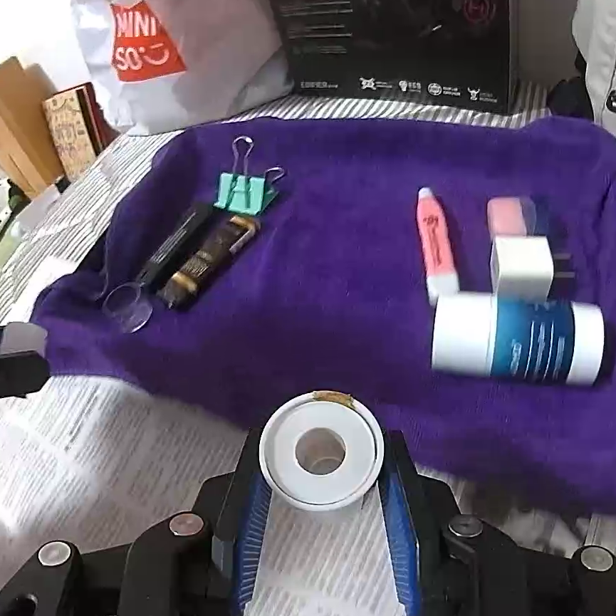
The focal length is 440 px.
(1) If the arms must not cross, with one working from the image's left and the other from its right, which object goes to the right arm, the white tape roll at 323,445 or the pink pen at 442,278?
Solution: the pink pen
(2) Suppose the white tape roll at 323,445 leans over sideways onto the pink pen at 442,278. Which side of the white tape roll at 323,445 should be propped, right or left, camera's view?
Solution: right
(3) Scanning the photo bottom row first and moving up, which gets encountered later, the white tape roll at 323,445 or the pink pen at 442,278?
Solution: the pink pen
(4) Would the pink pen at 442,278 need a longer hook than the white tape roll at 323,445 to pull it in to the camera?
Solution: yes
(5) If the camera's view of one object were obstructed by the other after lining them up, which would be getting obstructed, the white tape roll at 323,445 or the pink pen at 442,278?
Solution: the pink pen
